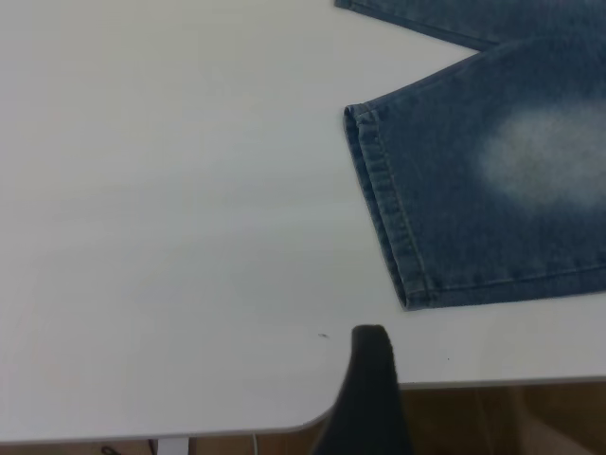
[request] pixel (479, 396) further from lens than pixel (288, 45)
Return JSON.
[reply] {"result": false}
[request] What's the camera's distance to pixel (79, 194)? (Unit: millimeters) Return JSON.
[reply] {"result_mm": 456}
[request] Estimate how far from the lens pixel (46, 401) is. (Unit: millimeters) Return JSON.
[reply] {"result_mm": 380}
